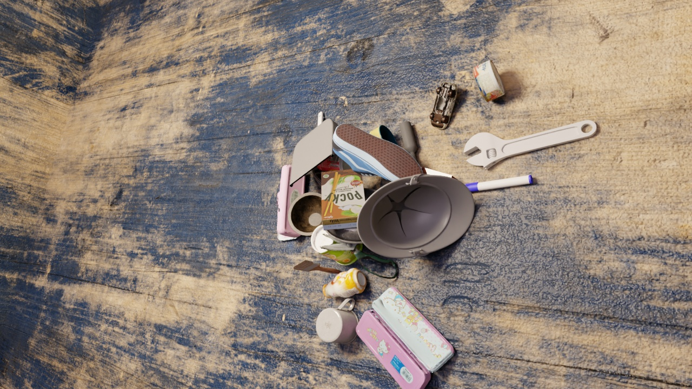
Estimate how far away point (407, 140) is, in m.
1.22
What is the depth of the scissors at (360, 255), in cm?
117.0
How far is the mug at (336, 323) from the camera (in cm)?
119.1
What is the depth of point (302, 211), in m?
1.30
